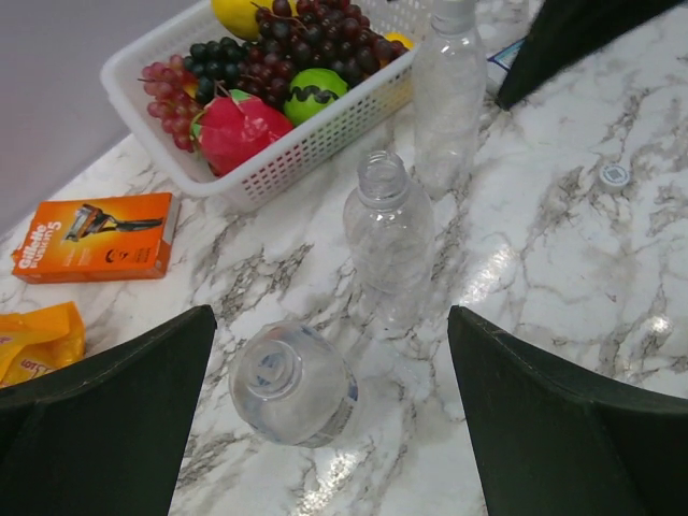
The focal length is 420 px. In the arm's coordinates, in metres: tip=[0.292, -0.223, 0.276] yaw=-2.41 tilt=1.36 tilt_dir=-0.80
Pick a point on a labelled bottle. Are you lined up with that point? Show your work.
Labelled bottle: pixel (449, 67)
Going straight down, the gripper lands at: (382, 417)
Offset right in the image ≈ 0.074 m
Offset up in the image ≈ 0.235 m
Image right, in the arm's axes = (cos(yaw), sin(yaw)) = (cos(-2.41), sin(-2.41)) = (-0.744, -0.668)
Image up, in the arm's axes = (-sin(yaw), cos(yaw)) = (0.668, -0.744)
Move = offset right · image right + offset up · image up = 0.074 · (-0.744, -0.668) + 0.235 · (0.668, -0.744) = (0.102, -0.224) m
Goal = tip + move = (0.292, -0.223) + (0.102, -0.224) = (0.394, -0.447) m
Distance to move = √(0.102² + (-0.224)²) = 0.246 m
Lined up (within 0.02 m)? 0.246 ≥ 0.02, so no
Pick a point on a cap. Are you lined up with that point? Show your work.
Cap: pixel (615, 177)
Going straight down, the gripper lands at: (382, 417)
Offset right in the image ≈ 0.252 m
Offset up in the image ≈ 0.228 m
Image right, in the arm's axes = (cos(yaw), sin(yaw)) = (cos(-2.41), sin(-2.41)) = (-0.744, -0.668)
Image up, in the arm's axes = (-sin(yaw), cos(yaw)) = (0.668, -0.744)
Move = offset right · image right + offset up · image up = 0.252 · (-0.744, -0.668) + 0.228 · (0.668, -0.744) = (-0.035, -0.338) m
Goal = tip + move = (0.292, -0.223) + (-0.035, -0.338) = (0.257, -0.561) m
Distance to move = √((-0.035)² + (-0.338)²) = 0.340 m
Lined up (within 0.02 m)? 0.340 ≥ 0.02, so no
